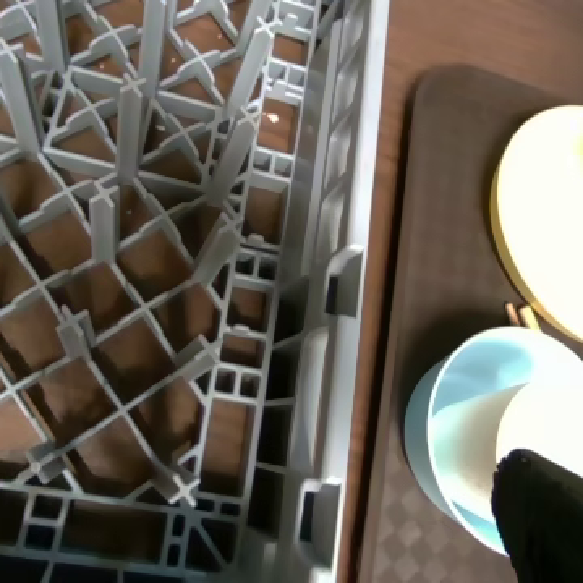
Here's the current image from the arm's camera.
need to line the fingers up with the dish rack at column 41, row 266, which way, left or right? Return JSON. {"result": "left"}
teleop check: sideways distance from claw to the light blue bowl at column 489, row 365 in inches? A rough figure will do. Return JSON. Count right as positive. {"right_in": 6}
